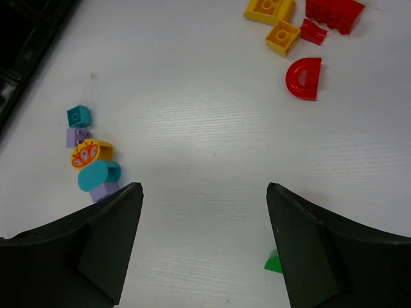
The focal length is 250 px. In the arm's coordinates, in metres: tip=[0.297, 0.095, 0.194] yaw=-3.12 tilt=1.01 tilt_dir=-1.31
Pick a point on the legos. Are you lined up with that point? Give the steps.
Legos: pixel (283, 37)
Going straight down, the gripper lands at: (258, 184)
Offset right in the picture ≈ 0.039 m
Offset up in the picture ≈ 0.186 m
Picture right, in the arm's axes = (cos(yaw), sin(yaw)) = (cos(-3.12), sin(-3.12)) = (-1.000, -0.022)
Picture up, in the arm's axes = (-sin(yaw), cos(yaw)) = (0.022, -1.000)
Move = offset right × picture right + offset up × picture up = 0.039 × (-1.000, -0.022) + 0.186 × (0.022, -1.000) = (-0.035, -0.187) m
Goal = tip + move = (0.297, 0.095) + (-0.035, -0.187) = (0.262, -0.092) m
Distance to move = √((-0.035)² + (-0.187)²) = 0.190 m
Lined up (within 0.02 m)? 0.190 ≥ 0.02, so no
